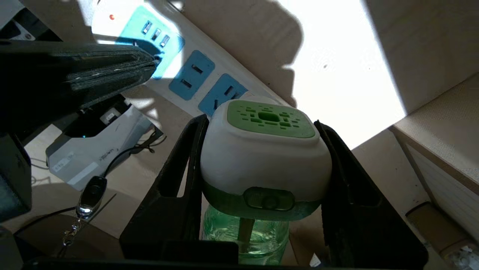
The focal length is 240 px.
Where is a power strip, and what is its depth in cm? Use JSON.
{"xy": [200, 78], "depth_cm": 17.5}
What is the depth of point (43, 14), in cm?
17.5
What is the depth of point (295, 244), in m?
1.403
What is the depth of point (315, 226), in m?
1.481
